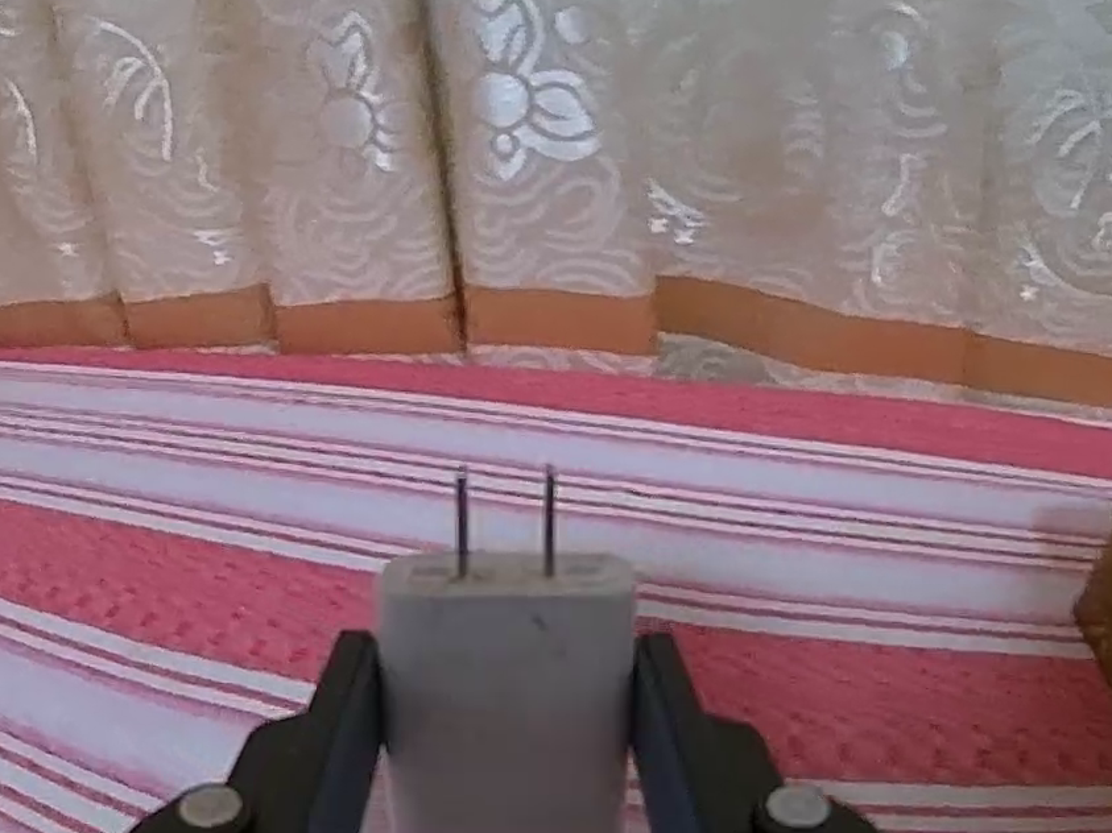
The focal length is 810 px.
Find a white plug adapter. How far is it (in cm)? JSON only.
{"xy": [509, 654], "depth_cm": 10.9}
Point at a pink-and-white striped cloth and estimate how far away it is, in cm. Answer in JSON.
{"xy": [11, 595], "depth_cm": 24.2}
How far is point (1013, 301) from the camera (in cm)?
32.9
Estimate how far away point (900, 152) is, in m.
0.294
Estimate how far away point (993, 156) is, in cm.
30.0
